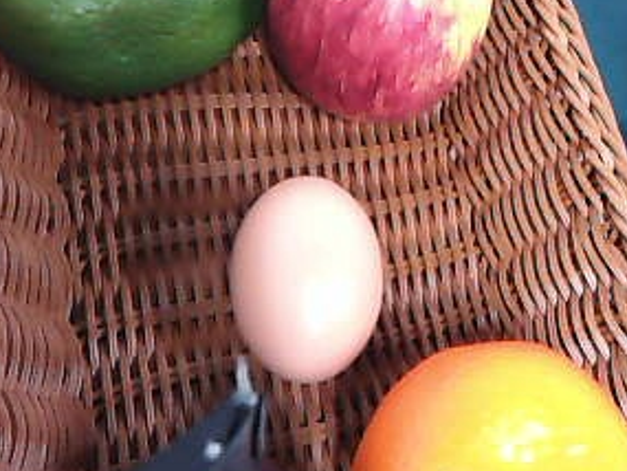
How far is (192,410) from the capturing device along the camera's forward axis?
0.304m

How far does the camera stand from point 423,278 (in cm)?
33.5

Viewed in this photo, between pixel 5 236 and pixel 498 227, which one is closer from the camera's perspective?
pixel 5 236

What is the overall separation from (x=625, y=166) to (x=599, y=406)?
81 mm

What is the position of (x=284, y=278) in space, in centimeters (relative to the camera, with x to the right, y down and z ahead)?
(-0.8, 1.2, 28.1)

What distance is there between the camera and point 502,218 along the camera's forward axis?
33.2cm

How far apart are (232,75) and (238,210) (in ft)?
0.163

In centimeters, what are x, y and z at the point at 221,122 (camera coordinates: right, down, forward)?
(-3.1, -3.8, 34.4)

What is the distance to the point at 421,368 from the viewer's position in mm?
274

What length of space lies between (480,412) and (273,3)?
0.144 meters

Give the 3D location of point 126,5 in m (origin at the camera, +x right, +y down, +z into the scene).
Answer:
(-0.053, -0.066, 0.296)

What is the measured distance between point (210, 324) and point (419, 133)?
0.336 ft

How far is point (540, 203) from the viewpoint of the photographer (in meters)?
0.319

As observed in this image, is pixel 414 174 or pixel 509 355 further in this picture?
pixel 414 174

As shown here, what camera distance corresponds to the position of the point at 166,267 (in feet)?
1.048

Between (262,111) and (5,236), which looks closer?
(5,236)

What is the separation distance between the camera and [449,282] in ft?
1.094

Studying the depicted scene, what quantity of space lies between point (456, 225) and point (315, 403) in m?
0.079

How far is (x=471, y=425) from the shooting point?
0.253 metres

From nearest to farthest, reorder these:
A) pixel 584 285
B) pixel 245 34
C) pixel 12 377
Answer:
pixel 12 377 → pixel 584 285 → pixel 245 34

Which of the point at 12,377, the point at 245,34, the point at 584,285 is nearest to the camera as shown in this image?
the point at 12,377

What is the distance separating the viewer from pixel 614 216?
0.294 m

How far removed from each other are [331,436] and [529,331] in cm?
7.1
